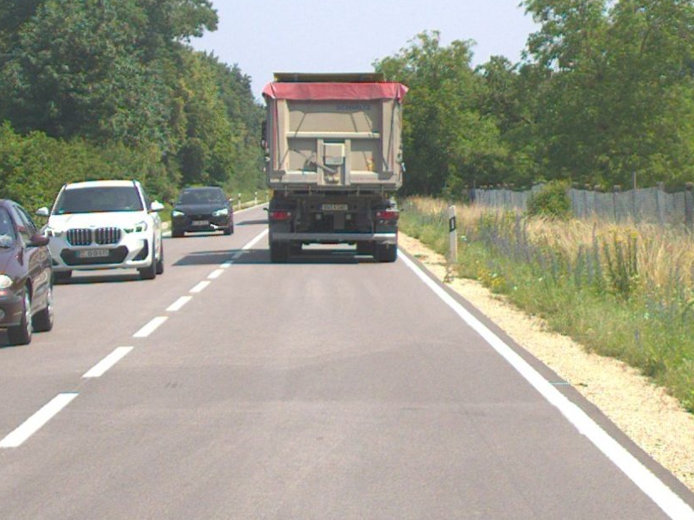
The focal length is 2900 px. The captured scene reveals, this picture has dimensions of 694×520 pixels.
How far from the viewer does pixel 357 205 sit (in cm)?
5404

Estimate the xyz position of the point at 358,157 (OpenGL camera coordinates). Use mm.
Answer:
(206, 1877, -53403)

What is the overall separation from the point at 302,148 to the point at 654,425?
34.8 meters

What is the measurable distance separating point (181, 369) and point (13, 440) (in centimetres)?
616

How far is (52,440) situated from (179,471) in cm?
215

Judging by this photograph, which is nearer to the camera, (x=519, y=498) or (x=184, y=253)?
(x=519, y=498)

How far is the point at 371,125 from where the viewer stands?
53.7 meters

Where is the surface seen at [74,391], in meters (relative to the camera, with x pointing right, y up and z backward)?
(-1.98, -0.95, -21.07)

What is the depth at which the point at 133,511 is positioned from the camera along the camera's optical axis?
13458 mm

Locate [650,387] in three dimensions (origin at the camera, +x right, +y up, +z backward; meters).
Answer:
(2.34, -0.98, -22.39)

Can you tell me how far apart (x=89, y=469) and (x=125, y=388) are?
5806 mm

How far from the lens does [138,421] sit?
722 inches

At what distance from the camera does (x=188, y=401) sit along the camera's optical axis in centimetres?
1991

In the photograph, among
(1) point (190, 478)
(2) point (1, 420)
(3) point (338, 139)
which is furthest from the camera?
(3) point (338, 139)

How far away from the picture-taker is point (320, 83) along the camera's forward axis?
2118 inches

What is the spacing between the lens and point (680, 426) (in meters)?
18.6

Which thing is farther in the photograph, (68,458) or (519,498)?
(68,458)

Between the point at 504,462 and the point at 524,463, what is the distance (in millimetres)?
199

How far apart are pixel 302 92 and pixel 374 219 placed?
2772mm

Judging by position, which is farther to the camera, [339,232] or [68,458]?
[339,232]

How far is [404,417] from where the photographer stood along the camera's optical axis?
18.6 meters

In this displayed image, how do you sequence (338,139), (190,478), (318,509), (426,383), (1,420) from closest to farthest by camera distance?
(318,509) → (190,478) → (1,420) → (426,383) → (338,139)

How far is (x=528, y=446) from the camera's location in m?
16.6
